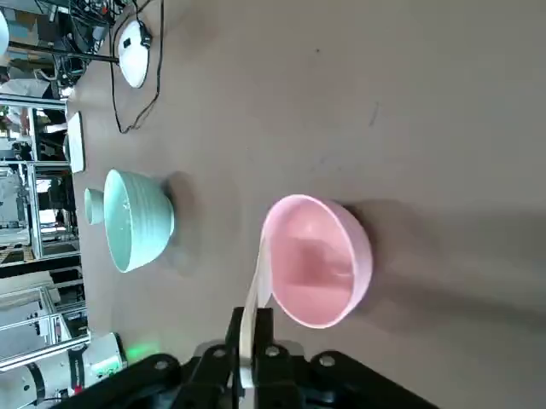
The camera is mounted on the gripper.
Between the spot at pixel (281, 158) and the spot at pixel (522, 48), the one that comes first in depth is the spot at pixel (522, 48).
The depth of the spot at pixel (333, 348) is three hundred fifty-two millimetres.
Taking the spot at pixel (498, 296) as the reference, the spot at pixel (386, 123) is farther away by fifty-five millimetres.
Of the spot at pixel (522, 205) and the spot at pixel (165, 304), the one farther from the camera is the spot at pixel (165, 304).
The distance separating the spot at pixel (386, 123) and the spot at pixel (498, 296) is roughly one hundred fifty-six millimetres.
